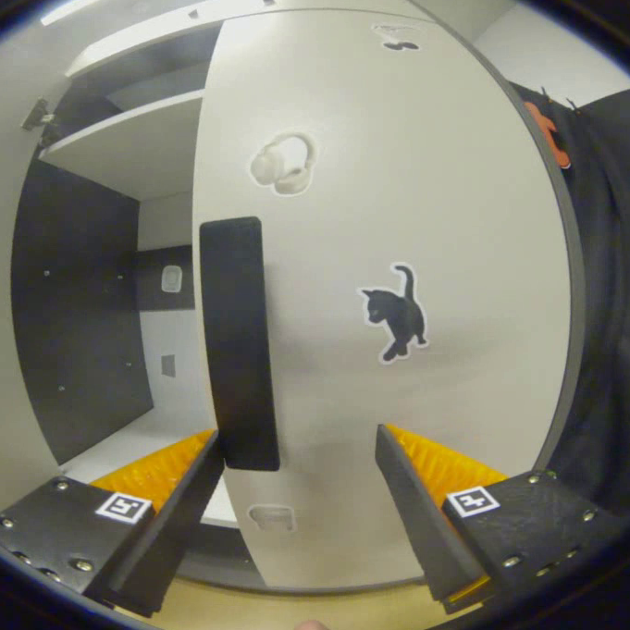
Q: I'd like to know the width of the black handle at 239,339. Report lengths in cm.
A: The width across the black handle at 239,339 works out to 3.0 cm.
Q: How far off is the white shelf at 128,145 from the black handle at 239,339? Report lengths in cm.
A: The direct distance between the black handle at 239,339 and the white shelf at 128,145 works out to 35.2 cm.
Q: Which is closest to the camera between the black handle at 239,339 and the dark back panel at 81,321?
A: In the comparison between the black handle at 239,339 and the dark back panel at 81,321, the closer to the camera is the black handle.
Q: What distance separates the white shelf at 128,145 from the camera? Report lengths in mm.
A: The depth of the white shelf at 128,145 is 279 mm.
